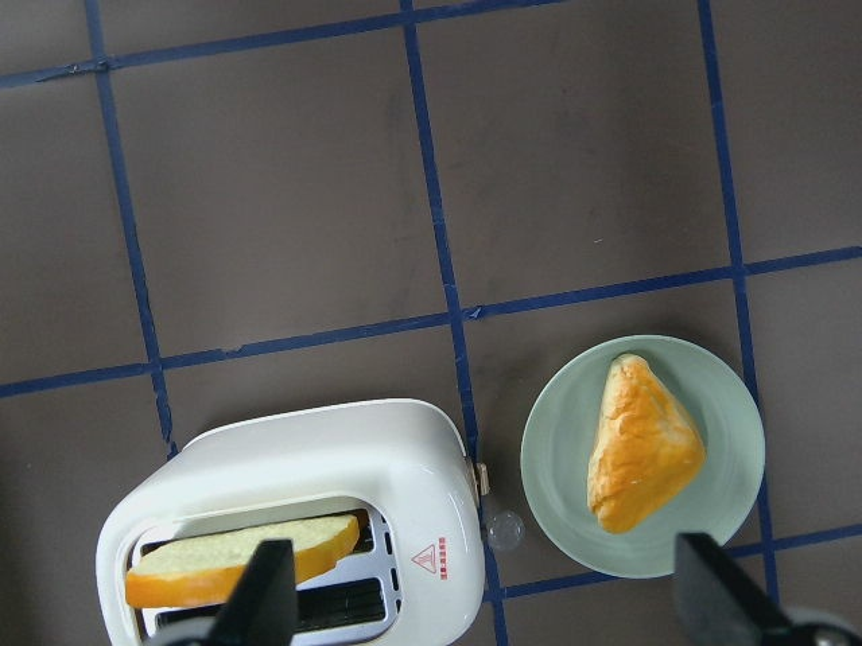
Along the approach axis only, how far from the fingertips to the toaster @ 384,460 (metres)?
0.20

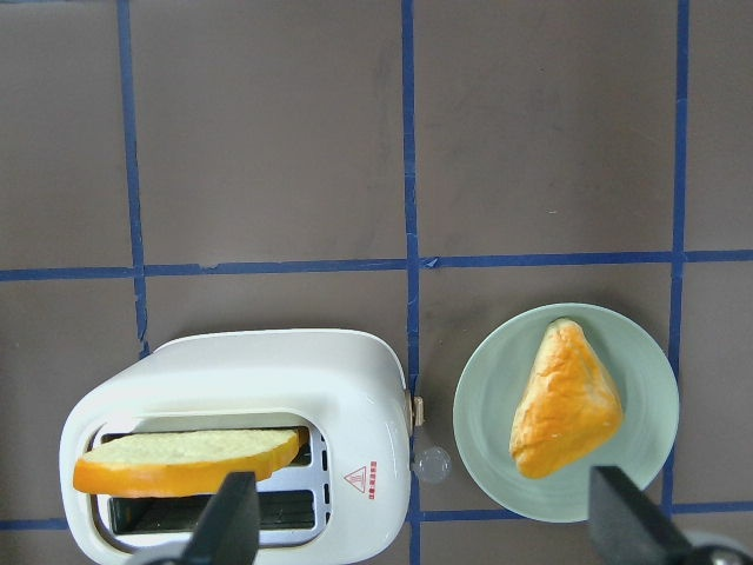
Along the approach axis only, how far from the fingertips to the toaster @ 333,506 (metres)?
0.17

